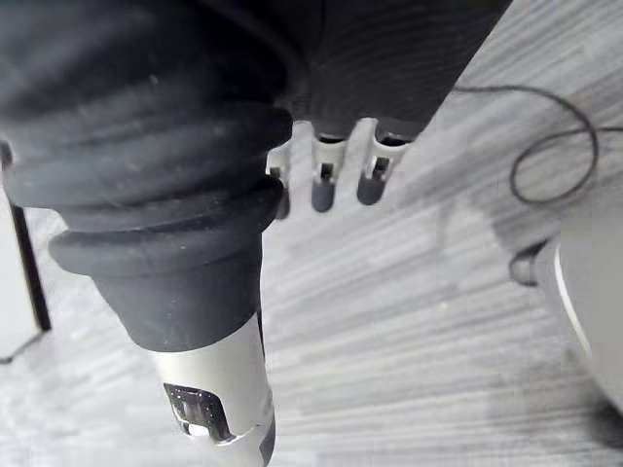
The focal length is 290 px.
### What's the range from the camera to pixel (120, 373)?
Roughly 117.8 cm.

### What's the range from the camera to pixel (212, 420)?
Roughly 6.9 cm.

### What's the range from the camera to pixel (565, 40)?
Roughly 47.3 cm.

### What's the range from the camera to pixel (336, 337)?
Roughly 67.0 cm.

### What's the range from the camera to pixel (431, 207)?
Roughly 56.8 cm.

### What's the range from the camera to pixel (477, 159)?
Roughly 53.3 cm.

